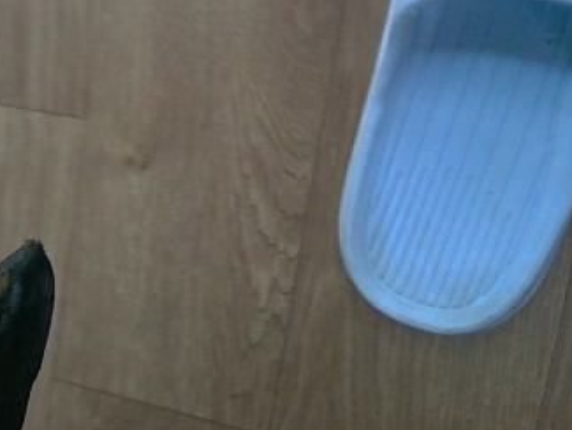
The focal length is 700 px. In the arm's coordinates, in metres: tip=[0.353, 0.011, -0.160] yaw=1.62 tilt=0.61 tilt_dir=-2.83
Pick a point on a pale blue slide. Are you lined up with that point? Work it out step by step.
Pale blue slide: at (486, 126)
Where the gripper would land if it went straight down: (363, 202)
Error right in the image ≈ 0.046 m
Error up in the image ≈ 0.030 m
Image right, in the arm's axes = (cos(yaw), sin(yaw)) = (cos(1.62), sin(1.62)) = (-0.049, 0.999)
Image up, in the arm's axes = (-sin(yaw), cos(yaw)) = (-0.999, -0.049)
Move = error right * image right + error up * image up = 0.046 * (-0.049, 0.999) + 0.030 * (-0.999, -0.049) = (-0.032, 0.044) m
Goal = tip + move = (0.353, 0.011) + (-0.032, 0.044) = (0.321, 0.055) m
Length of the move = sqrt((-0.032)^2 + 0.044^2) = 0.054 m
Lined up (within 0.02 m)? 0.054 >= 0.02, so no
